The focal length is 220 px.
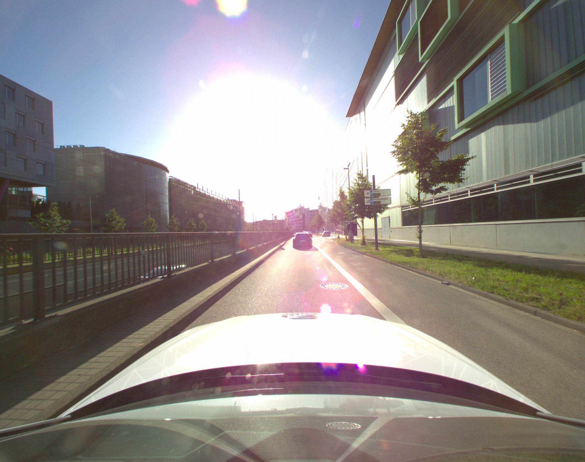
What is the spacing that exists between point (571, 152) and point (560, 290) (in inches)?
322

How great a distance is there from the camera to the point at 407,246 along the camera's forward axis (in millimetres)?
15410

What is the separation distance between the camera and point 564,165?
9.02 metres

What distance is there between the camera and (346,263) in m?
10.3

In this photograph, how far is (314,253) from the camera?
49.7ft

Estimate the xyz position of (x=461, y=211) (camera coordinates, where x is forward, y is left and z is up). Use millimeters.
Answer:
(20624, -15501, 1688)

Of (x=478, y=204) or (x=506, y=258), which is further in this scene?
(x=478, y=204)

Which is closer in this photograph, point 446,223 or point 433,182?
point 433,182

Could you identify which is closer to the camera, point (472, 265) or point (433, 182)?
point (472, 265)

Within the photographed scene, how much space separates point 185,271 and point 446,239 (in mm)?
17781

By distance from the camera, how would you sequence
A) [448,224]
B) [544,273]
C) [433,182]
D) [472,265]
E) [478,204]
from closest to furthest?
[544,273]
[472,265]
[433,182]
[448,224]
[478,204]

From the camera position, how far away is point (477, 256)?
376 inches

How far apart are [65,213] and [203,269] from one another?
6413 centimetres

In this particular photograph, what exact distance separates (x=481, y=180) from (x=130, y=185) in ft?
256

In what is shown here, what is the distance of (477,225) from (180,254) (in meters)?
16.2

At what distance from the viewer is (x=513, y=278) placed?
5.71m

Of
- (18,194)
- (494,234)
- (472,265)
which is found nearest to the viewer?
(472,265)

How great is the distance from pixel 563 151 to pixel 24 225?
63720 millimetres

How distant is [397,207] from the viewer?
24.6m

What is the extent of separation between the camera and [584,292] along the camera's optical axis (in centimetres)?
439

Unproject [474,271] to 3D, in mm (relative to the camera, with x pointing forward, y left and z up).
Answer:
(6745, -5489, -1264)

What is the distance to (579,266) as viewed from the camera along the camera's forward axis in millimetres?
6595

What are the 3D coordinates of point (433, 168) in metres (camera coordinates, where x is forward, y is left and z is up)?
(10.07, -6.31, 2.76)
